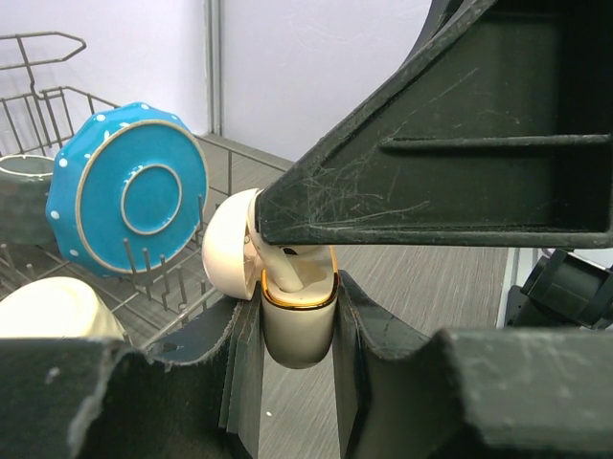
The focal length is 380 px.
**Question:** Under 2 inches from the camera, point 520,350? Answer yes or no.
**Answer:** yes

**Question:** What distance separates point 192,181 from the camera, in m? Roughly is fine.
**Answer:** The z-distance from the camera to point 192,181 is 0.45 metres.

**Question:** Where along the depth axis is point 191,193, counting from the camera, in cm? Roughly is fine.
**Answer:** The z-distance from the camera to point 191,193 is 45 centimetres.

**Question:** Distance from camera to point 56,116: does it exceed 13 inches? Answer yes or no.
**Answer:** yes

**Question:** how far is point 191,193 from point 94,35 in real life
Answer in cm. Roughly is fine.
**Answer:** Taking depth into account, point 94,35 and point 191,193 are 39 centimetres apart.

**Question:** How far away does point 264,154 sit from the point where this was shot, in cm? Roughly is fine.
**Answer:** The range from the camera to point 264,154 is 87 centimetres.

